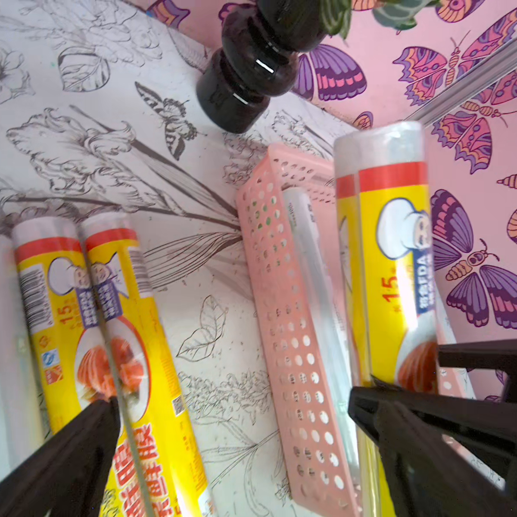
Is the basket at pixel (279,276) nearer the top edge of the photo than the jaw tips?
yes
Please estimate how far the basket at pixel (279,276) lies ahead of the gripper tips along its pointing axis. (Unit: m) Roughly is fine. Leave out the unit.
0.19
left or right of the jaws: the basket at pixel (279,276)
right
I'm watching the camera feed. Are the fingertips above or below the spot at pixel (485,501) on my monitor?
above
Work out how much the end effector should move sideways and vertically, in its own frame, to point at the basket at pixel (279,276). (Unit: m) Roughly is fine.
0.03 to the right, 0.06 down
